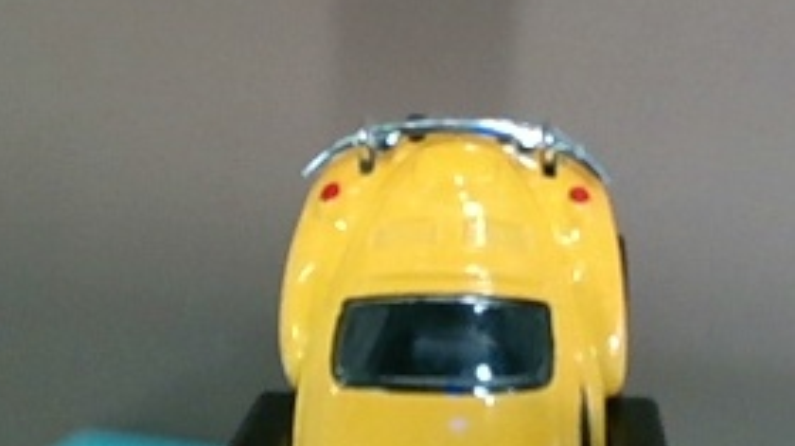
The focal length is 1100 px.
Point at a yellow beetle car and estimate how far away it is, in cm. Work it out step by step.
Location: (455, 291)
Opposite edges: (296, 428), (603, 428)
Span in pixels = 603 − 296 = 307 px
Real span ≈ 3.8 cm
Depth = focal length × real span / span in pixels = 1100 × 3.8 / 307 = 13.6 cm
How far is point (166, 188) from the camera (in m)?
0.315
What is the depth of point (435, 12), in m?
0.303
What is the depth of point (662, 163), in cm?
30.2
